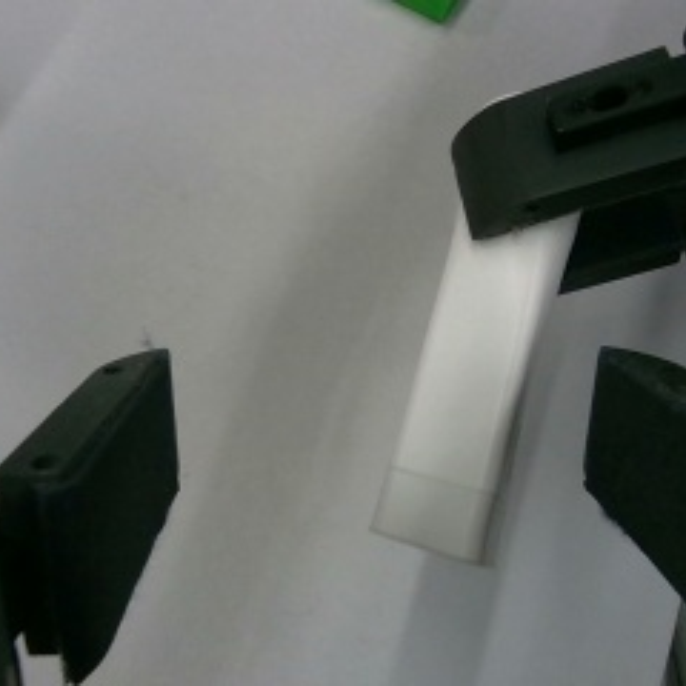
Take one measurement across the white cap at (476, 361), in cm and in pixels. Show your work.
True size ≈ 6.0 cm
Edge pixels: (424, 546), (512, 236)
Apparent size = sqrt((512 - 424)^2 + (546 - 236)^2) = 322 px
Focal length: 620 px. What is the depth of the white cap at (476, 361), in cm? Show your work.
Distance from the camera = focal length * true size / apparent size = 620 * 6.0 / 322 = 11.6 cm
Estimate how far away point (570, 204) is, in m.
0.11
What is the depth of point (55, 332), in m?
0.19
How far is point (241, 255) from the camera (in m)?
0.20
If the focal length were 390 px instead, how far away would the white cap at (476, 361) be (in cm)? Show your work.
Distance from the camera = focal length * true size / apparent size = 390 * 6.0 / 322 = 7.3 cm
